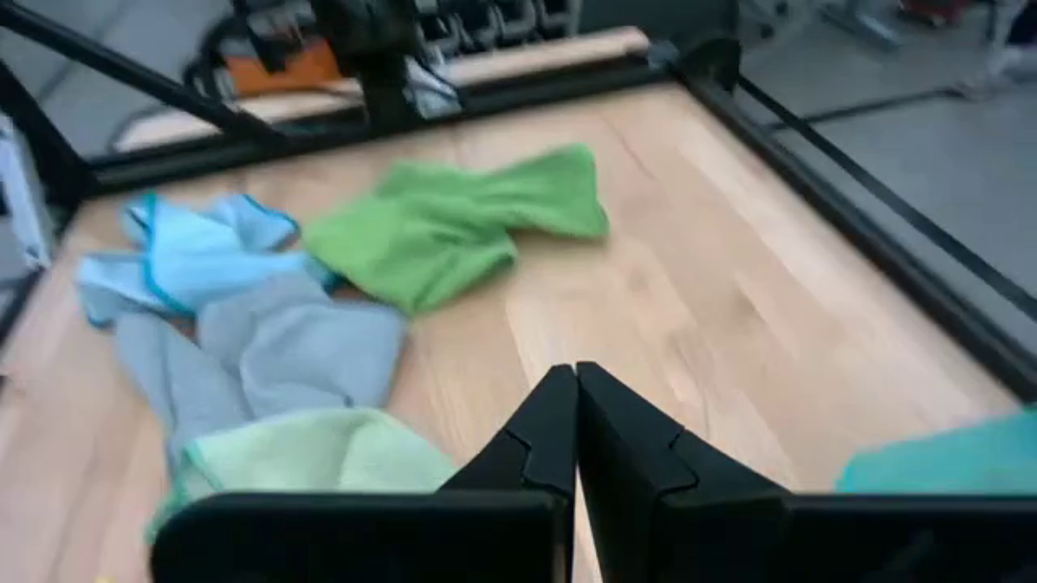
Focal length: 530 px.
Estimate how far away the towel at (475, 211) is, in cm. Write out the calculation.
Real size: about 23.4 cm
Edges: (335, 270), (593, 162)
Apparent size = sqrt((593 - 335)^2 + (270 - 162)^2) = 280 px
Distance from the camera = focal length * real size / apparent size = 530 * 23.4 / 280 = 44.3 cm
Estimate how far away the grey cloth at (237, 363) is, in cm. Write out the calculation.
Real size: about 19.8 cm
Edges: (141, 390), (404, 318)
Apparent size = sqrt((404 - 141)^2 + (390 - 318)^2) = 273 px
Distance from the camera = focal length * real size / apparent size = 530 * 19.8 / 273 = 38.4 cm
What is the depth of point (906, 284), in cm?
40.5
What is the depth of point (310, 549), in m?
0.036
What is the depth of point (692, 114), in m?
0.612
